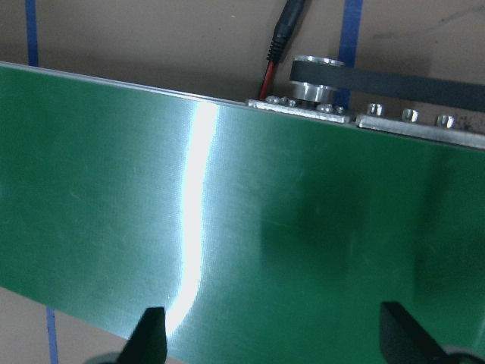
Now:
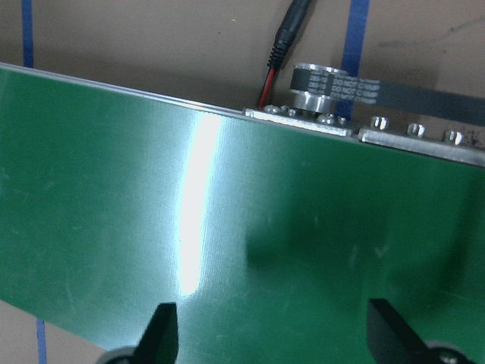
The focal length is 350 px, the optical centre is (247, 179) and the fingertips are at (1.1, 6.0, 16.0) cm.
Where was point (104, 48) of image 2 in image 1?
[107, 46]
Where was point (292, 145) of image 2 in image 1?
[292, 133]
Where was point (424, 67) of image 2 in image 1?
[417, 57]
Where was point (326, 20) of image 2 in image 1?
[323, 15]
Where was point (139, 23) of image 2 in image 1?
[141, 21]
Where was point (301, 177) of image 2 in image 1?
[301, 162]
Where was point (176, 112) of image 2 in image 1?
[175, 104]
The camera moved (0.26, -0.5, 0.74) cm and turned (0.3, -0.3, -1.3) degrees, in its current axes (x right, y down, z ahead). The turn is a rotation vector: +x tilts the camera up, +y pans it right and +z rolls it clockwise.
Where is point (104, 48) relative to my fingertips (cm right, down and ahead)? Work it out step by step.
Same point in image 1: (107, 46)
Lens distortion: small
Without the rotation = (107, 46) rotated by (-0.3, 0.3, 1.3) degrees = (112, 45)
Shift in x = 112 - 104 = 8 px, too small to triangulate
Depth by eye: about 25.0 cm
Right of the camera = (x - centre x) * depth / focal length = (104 - 247) * 25.0 / 350 = -10.2 cm
Down from the camera = (y - centre y) * depth / focal length = (48 - 179) * 25.0 / 350 = -9.4 cm
Offset = (right, down, depth) - fingertips = (-10.2, -9.4, 25.0) - (1.1, 6.0, 16.0) = (-11.3, -15.4, 9.0) cm
Would closing now pinch that exact spot? no
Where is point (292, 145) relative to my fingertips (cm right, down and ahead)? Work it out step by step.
Same point in image 1: (292, 133)
Lens distortion: small
Without the rotation = (292, 133) rotated by (-0.3, 0.3, 1.3) degrees = (295, 136)
Shift in y = 136 - 145 = -9 px, too small to triangulate
Depth by eye: about 14.9 cm
Right of the camera = (x - centre x) * depth / focal length = (292 - 247) * 14.9 / 350 = 1.9 cm
Down from the camera = (y - centre y) * depth / focal length = (145 - 179) * 14.9 / 350 = -1.4 cm
Offset = (right, down, depth) - fingertips = (1.9, -1.4, 14.9) - (1.1, 6.0, 16.0) = (0.8, -7.4, -1.1) cm
Would closing now pinch that exact spot? no
